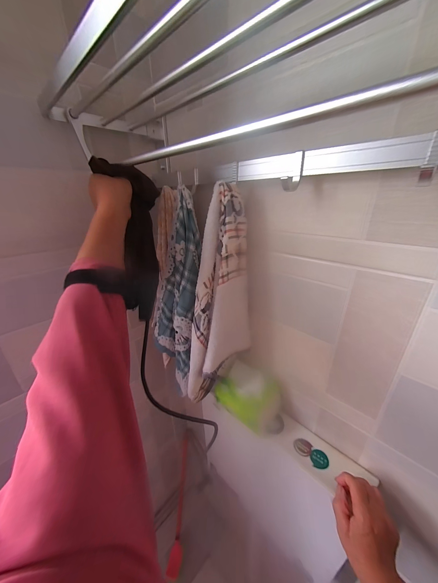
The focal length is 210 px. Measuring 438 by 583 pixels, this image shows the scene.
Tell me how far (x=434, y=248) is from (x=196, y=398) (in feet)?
1.721

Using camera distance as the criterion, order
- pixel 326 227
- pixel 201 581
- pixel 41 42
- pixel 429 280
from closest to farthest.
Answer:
pixel 429 280
pixel 326 227
pixel 41 42
pixel 201 581

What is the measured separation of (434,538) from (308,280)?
507 millimetres

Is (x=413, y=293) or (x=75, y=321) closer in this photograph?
(x=75, y=321)

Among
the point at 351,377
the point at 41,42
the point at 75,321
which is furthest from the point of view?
the point at 41,42

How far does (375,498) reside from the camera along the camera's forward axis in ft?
1.180

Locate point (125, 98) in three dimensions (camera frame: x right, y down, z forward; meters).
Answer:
(-0.207, -0.429, 0.475)

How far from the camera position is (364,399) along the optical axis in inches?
14.89

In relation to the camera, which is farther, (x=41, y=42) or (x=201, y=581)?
(x=201, y=581)

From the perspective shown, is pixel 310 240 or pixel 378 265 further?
pixel 310 240

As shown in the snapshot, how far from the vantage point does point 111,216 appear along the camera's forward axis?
1.029ft

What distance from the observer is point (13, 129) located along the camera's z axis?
0.454 metres

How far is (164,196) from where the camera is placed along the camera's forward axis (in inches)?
18.92

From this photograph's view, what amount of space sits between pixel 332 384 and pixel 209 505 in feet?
3.611

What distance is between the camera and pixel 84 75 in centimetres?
41.0

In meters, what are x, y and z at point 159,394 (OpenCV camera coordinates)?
(-0.243, 0.421, 0.879)

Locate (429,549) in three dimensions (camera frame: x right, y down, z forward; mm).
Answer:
(380, 467, 387)

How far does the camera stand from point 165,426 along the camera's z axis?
930mm

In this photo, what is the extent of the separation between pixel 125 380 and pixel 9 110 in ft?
2.010

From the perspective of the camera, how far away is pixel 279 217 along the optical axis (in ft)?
1.249

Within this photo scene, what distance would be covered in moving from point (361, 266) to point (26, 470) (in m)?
0.414

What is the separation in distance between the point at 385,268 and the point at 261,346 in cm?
28.6

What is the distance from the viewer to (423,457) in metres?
0.352
